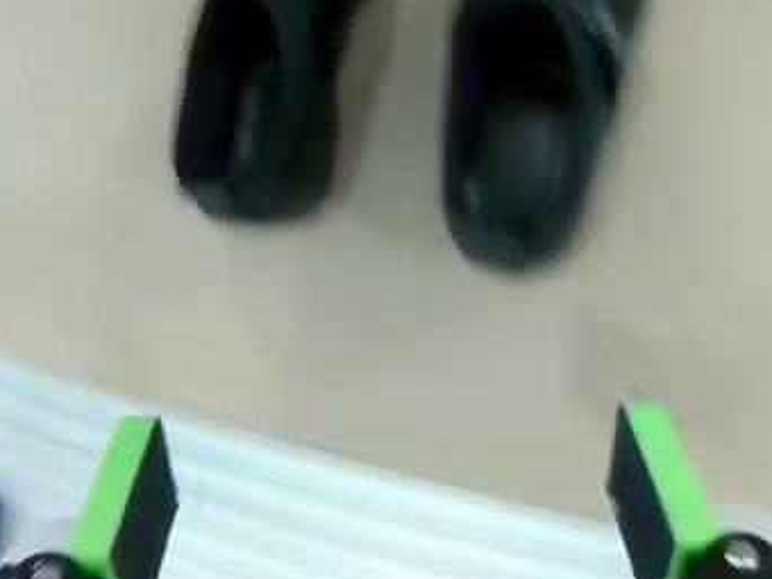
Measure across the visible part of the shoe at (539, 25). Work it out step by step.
Real span ~ 7.8 cm
Opposite edges: (462, 5), (627, 49)
Span in the image = sqrt((627 - 462)**2 + (49 - 5)**2) = 171 px
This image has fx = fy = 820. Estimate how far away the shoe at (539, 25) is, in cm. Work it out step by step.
Distance from the camera = focal length * real span / span in the image = 820 * 7.8 / 171 = 37.4 cm
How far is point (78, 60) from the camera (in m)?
0.526
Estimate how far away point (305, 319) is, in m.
0.467
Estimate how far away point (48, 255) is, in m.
0.525
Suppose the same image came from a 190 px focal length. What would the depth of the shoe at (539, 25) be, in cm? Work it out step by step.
Distance from the camera = focal length * real span / span in the image = 190 * 7.8 / 171 = 8.7 cm
